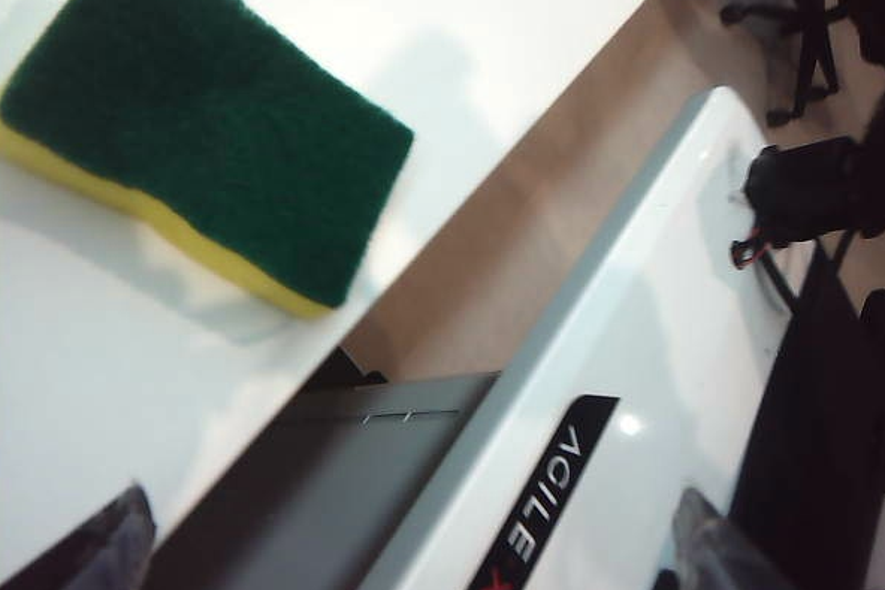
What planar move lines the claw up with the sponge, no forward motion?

7.6 cm to the left and 2.4 cm up in the gripper's frame.

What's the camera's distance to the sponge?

It's roughly 18.0 cm from the lens.

